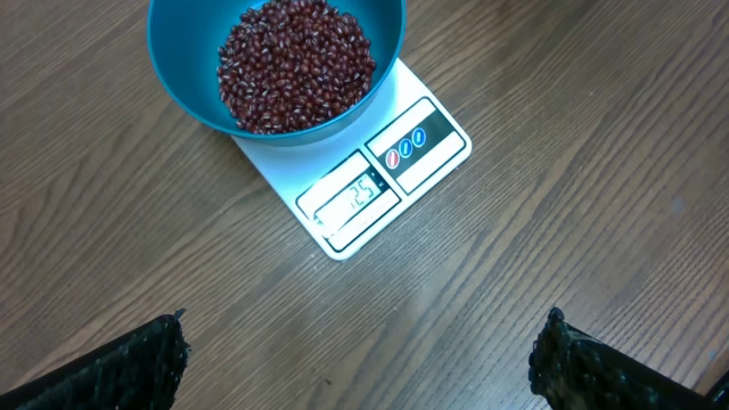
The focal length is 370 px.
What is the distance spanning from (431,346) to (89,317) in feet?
0.91

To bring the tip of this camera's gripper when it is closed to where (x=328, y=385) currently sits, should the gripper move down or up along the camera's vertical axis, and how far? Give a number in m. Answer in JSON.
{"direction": "down", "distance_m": 0.106}

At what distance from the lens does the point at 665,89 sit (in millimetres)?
331

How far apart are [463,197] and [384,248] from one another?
0.08 m

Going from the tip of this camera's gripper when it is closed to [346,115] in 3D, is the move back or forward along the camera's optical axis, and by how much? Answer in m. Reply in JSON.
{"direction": "forward", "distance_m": 0.126}

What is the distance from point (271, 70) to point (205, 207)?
0.13 m

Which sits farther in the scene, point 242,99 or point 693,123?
point 693,123

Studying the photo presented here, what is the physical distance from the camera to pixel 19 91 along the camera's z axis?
1.113 feet

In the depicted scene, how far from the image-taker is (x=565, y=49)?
13.39 inches

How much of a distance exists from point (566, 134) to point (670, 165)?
0.302 feet

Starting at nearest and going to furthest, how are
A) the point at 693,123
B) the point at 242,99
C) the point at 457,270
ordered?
1. the point at 242,99
2. the point at 457,270
3. the point at 693,123

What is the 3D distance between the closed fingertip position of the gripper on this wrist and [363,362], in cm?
21.4

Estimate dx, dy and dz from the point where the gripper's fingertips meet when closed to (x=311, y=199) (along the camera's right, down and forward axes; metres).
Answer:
(-0.042, -0.039, 0.201)

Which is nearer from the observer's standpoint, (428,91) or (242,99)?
(242,99)

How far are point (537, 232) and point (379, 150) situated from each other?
14.8 centimetres

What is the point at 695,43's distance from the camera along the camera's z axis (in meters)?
0.34

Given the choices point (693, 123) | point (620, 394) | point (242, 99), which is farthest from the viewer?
point (693, 123)

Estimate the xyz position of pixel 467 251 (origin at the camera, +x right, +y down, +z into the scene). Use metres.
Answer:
(0.084, 0.037, 0.306)

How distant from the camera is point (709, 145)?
321mm

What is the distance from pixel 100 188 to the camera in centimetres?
32.0

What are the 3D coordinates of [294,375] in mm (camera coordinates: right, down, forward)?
(-56, 132, 288)

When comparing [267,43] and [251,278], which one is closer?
[267,43]

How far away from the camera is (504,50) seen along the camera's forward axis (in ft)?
1.12

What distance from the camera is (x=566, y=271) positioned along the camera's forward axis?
30.2 cm

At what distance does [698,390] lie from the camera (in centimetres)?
28.3

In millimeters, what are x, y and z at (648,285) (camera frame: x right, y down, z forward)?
(231, 65, 299)

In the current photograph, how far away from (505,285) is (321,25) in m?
0.25
